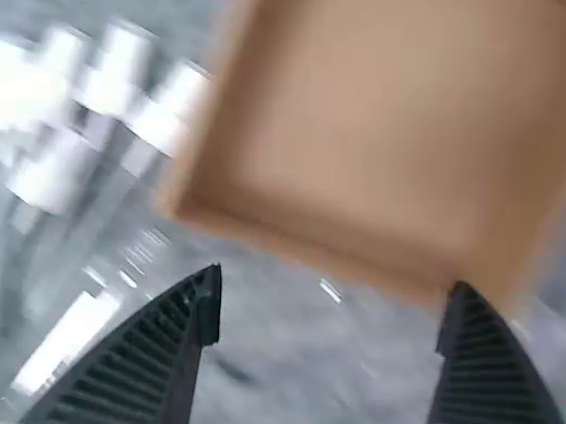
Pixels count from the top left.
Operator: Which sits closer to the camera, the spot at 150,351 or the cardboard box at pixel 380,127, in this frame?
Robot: the spot at 150,351
